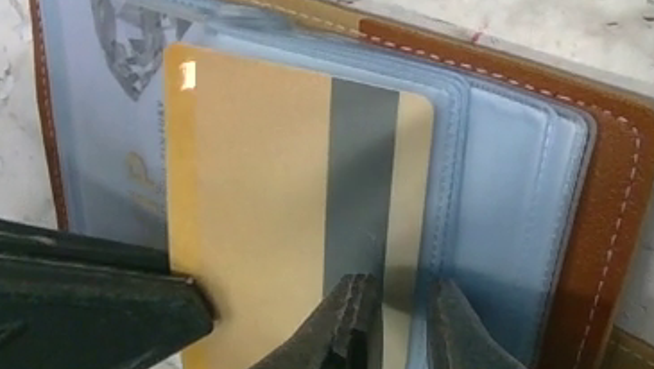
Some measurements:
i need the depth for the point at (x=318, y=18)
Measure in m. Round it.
0.15 m.
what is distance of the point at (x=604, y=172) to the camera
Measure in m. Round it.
0.12 m.
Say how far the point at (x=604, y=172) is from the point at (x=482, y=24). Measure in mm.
33 mm.
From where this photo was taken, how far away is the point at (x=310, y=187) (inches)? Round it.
6 in.
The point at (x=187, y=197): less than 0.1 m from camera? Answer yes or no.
No.
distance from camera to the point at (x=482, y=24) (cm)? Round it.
13 cm.
